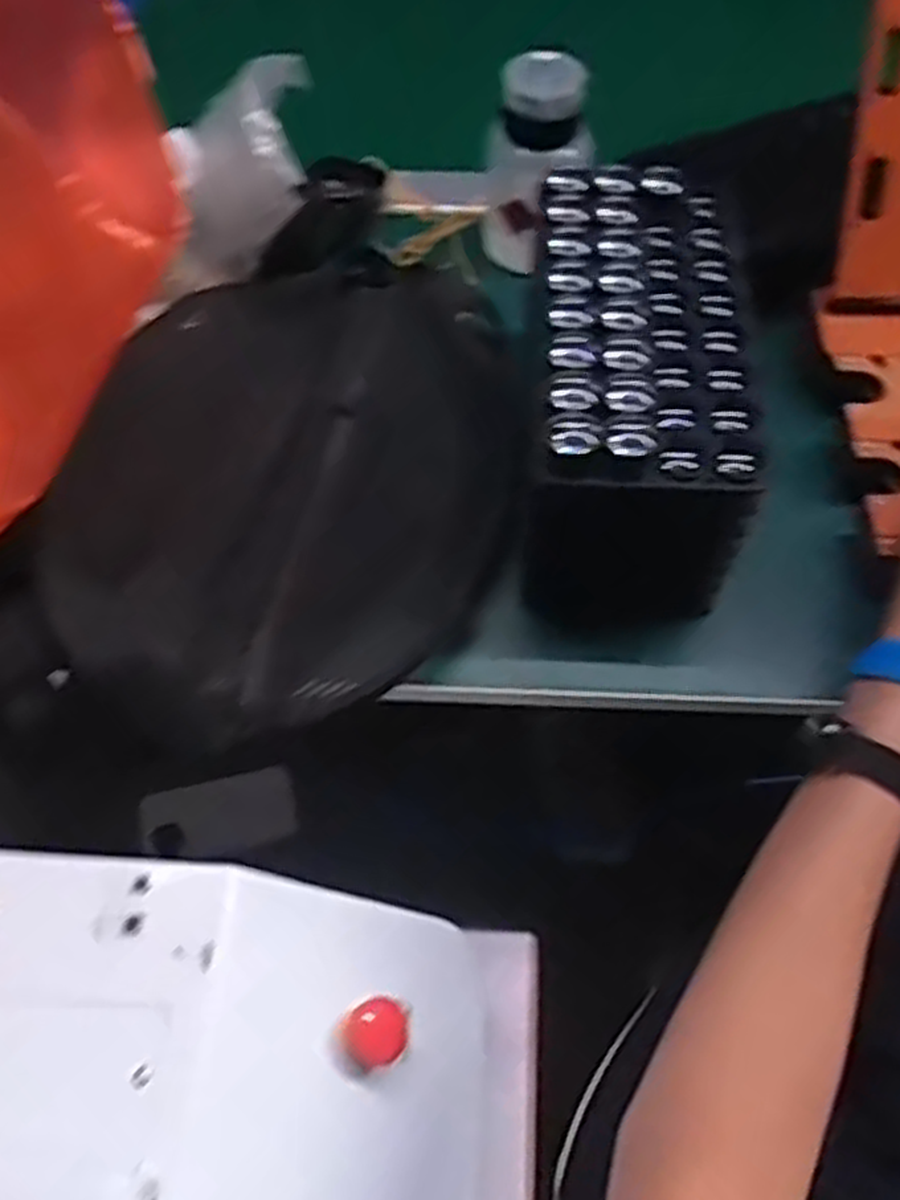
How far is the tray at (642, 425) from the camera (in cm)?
47.5
